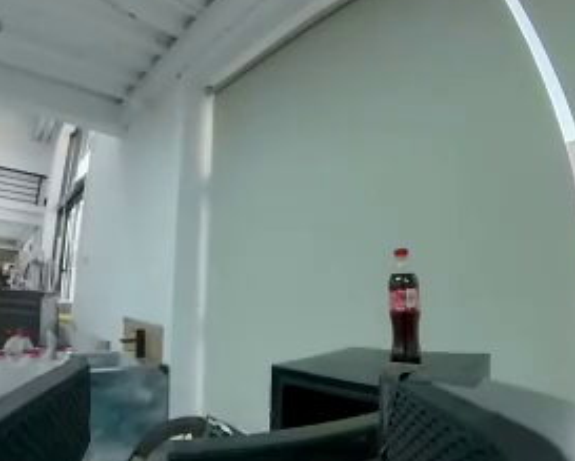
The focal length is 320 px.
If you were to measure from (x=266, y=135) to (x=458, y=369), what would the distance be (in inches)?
53.01

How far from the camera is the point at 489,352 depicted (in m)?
0.857

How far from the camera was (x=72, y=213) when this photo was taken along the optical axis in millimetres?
4539

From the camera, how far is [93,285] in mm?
2571

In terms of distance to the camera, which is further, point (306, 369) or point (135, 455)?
point (135, 455)

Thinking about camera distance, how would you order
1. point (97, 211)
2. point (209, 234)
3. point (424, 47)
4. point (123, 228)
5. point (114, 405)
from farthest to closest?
point (97, 211), point (123, 228), point (209, 234), point (114, 405), point (424, 47)

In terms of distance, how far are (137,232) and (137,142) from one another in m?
0.789

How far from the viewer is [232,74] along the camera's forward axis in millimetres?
1849

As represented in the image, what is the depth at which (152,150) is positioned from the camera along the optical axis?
206.0cm

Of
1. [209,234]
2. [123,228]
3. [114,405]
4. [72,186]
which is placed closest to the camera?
[114,405]

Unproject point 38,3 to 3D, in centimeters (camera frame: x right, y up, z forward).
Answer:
(-147.3, 140.6, 130.8)

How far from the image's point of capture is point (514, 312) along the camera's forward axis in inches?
32.74

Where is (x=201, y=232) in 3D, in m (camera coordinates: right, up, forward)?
(-0.500, -0.016, 1.806)

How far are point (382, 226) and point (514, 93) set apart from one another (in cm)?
61.8

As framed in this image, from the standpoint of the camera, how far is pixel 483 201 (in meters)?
0.925

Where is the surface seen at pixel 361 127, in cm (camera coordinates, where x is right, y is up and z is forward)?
(30.0, 40.5, 123.5)

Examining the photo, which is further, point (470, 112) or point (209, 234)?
point (209, 234)

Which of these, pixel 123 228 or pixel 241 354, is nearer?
pixel 241 354

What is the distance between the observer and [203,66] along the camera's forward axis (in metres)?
1.819

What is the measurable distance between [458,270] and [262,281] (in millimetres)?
841

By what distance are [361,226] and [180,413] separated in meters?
1.357

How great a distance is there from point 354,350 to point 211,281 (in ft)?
3.507

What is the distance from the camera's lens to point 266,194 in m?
1.536
